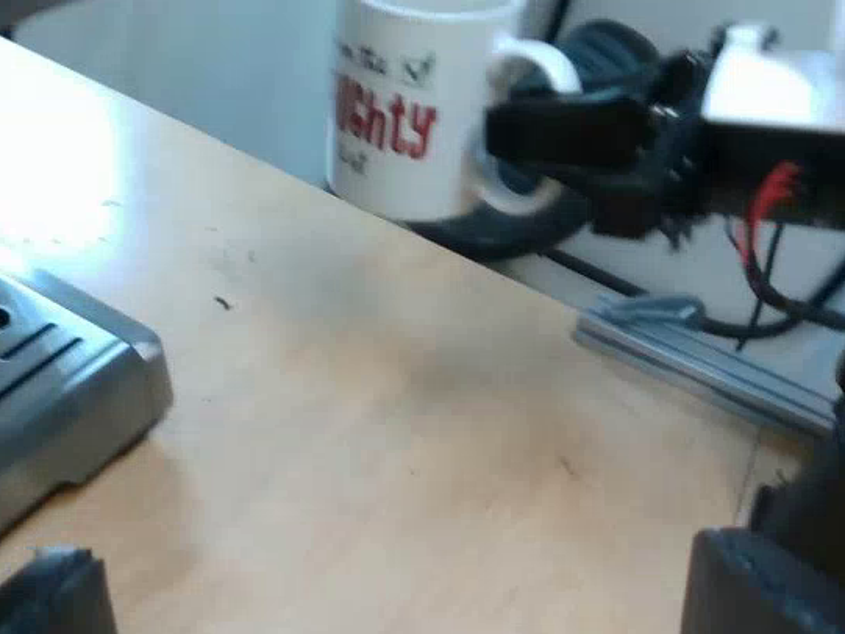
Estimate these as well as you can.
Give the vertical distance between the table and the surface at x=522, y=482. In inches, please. 0
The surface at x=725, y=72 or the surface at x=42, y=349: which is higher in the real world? surface at x=725, y=72
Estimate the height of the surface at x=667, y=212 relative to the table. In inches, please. 8
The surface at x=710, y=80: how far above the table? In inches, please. 9
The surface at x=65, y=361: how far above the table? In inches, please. 2
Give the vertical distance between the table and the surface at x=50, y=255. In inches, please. 0
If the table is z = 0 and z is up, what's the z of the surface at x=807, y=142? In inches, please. 9
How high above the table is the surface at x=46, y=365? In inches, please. 2
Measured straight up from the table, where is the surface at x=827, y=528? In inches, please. 3
